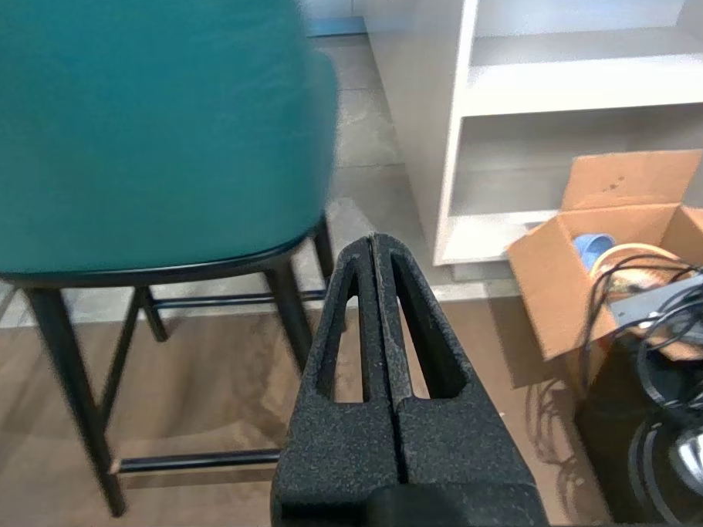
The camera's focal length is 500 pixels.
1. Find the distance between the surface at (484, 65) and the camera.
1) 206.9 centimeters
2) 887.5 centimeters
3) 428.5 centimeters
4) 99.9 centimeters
4
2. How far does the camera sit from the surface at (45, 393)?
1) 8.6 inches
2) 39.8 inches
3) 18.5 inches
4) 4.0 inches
2
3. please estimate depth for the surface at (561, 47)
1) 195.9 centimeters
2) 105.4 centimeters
2
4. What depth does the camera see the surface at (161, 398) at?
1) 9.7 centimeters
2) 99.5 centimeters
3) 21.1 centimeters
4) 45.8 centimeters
2
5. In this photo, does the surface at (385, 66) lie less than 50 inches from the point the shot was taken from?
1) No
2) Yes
1
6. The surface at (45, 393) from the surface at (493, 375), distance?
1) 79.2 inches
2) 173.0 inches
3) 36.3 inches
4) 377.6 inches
3
